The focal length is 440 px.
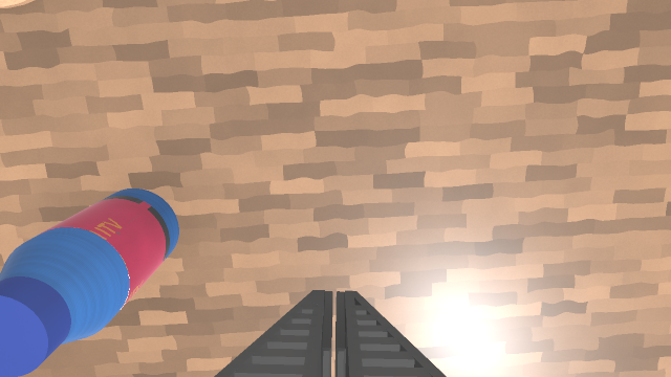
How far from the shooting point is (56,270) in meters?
0.16

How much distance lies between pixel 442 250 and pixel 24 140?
0.756 feet

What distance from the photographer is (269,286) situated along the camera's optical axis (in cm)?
25.3

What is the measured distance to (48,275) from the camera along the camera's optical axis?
0.15 metres

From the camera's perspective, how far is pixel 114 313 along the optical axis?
177 millimetres

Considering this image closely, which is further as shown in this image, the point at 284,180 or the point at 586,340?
the point at 586,340

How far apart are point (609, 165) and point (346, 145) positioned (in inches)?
5.57

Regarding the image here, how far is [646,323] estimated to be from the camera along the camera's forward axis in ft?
0.86

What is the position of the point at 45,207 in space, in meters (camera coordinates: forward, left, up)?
(0.240, 0.157, -0.010)

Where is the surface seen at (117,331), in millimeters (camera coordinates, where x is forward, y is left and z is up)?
(259, 127, -84)

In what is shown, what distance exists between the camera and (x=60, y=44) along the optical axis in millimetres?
219

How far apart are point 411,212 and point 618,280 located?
5.01 inches

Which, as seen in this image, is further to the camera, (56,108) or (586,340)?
(586,340)

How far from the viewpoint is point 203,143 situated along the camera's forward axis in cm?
23.2

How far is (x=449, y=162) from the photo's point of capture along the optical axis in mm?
236

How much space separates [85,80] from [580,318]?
0.30 meters

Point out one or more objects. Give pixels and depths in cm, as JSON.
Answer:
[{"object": "bottle", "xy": [80, 274], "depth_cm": 16.1}]
